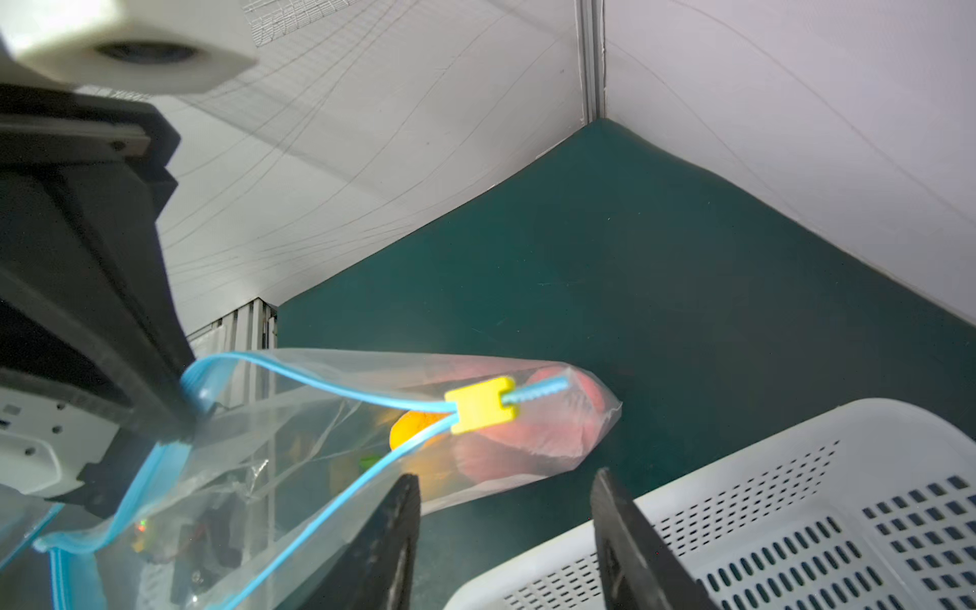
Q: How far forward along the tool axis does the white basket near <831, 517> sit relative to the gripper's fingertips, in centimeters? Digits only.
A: 11.2
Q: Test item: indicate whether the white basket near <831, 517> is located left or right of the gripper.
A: right
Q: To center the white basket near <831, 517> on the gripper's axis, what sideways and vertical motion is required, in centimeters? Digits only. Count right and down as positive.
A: 27.0, 18.2
